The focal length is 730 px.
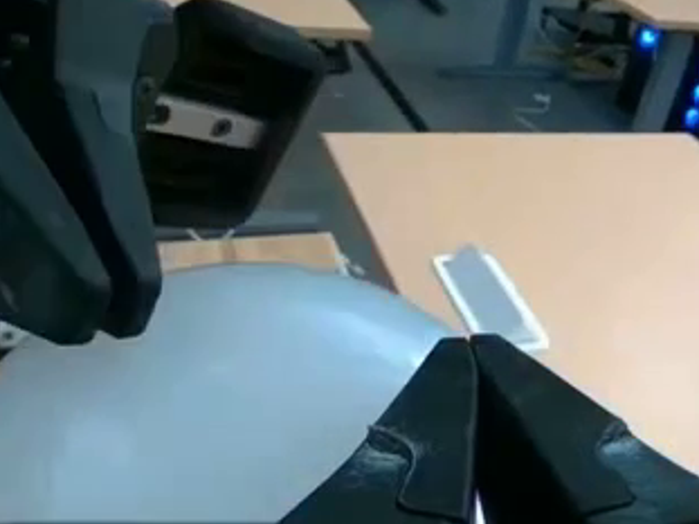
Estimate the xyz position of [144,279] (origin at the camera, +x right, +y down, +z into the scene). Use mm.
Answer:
(-26, 2, 99)

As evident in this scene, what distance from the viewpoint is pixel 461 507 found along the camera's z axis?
0.201ft

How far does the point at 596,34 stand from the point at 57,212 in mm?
4057

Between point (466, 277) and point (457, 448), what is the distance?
30.56 inches

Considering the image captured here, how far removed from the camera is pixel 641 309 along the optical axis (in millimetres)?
816

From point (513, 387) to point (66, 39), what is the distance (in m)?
0.097

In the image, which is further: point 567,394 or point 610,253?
point 610,253

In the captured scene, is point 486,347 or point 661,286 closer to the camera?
point 486,347

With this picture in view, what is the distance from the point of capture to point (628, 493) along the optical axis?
6.1 cm

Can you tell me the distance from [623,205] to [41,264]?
100.3cm

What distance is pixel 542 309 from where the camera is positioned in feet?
2.644

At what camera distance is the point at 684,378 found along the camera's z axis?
728mm

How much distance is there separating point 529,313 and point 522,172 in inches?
13.03

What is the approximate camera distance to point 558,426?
0.075 metres

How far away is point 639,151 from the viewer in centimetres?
113.8

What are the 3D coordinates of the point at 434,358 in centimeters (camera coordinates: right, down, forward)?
(1.1, 1.3, 9.6)

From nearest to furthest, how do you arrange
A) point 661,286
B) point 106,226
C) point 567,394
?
1. point 567,394
2. point 106,226
3. point 661,286

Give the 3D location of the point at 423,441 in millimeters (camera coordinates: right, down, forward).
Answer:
(7, 18, 72)

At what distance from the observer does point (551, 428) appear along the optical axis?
0.074 meters

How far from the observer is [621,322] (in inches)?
31.31

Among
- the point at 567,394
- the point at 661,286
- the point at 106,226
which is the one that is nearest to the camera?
the point at 567,394

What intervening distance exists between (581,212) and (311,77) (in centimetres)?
85.3
